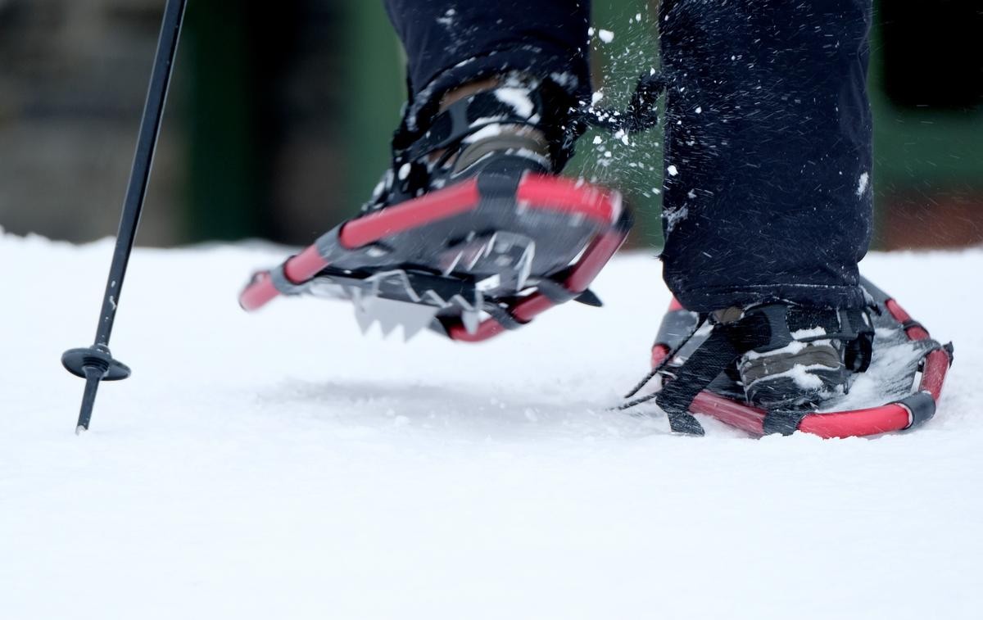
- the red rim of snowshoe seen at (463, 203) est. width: 0.6 ft
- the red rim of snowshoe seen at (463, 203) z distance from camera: 5.2 ft
